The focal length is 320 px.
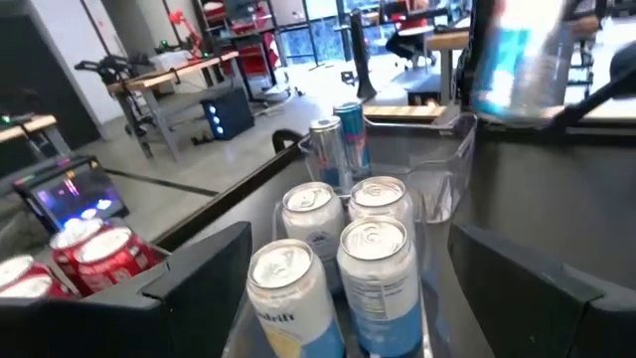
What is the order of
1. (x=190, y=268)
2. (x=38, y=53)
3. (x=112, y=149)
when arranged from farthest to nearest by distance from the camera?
(x=112, y=149) → (x=38, y=53) → (x=190, y=268)

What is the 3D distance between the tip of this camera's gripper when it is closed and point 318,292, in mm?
158

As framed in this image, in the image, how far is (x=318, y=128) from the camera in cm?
49.7

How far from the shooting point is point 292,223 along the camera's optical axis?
327 mm

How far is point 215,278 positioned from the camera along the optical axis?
7.9 centimetres

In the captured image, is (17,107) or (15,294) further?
(17,107)

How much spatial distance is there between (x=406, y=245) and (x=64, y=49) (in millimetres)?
5272

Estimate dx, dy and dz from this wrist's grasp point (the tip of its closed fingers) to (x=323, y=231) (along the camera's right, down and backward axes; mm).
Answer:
(-8, 31, -217)

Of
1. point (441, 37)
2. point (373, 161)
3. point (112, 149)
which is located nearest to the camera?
point (373, 161)

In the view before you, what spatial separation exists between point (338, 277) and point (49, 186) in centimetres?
253.9

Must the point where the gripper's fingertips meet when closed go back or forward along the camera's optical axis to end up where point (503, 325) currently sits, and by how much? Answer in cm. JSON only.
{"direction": "back", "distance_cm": 3.1}

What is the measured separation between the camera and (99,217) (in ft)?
7.82

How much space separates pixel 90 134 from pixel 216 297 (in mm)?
5057

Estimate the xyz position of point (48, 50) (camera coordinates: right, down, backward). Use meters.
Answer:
(-3.164, -1.526, -3.687)

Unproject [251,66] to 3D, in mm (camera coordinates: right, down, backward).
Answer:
(-973, -1622, -4491)

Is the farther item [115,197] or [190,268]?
[115,197]

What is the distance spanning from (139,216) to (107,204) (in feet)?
0.80

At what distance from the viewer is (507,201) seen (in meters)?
0.46

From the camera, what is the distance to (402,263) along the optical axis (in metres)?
0.25

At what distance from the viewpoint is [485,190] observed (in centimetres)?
49.5

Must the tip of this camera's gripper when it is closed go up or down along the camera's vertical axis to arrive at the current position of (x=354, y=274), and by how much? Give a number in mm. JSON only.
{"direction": "down", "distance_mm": 53}

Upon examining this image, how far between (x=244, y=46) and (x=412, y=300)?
459.2 cm

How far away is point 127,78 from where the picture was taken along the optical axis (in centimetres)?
320.8

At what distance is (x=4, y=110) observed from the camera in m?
2.42

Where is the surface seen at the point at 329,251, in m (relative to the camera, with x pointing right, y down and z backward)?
(0.008, 0.073, -0.340)

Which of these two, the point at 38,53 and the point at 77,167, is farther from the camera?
the point at 38,53

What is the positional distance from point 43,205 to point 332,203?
2.56 m
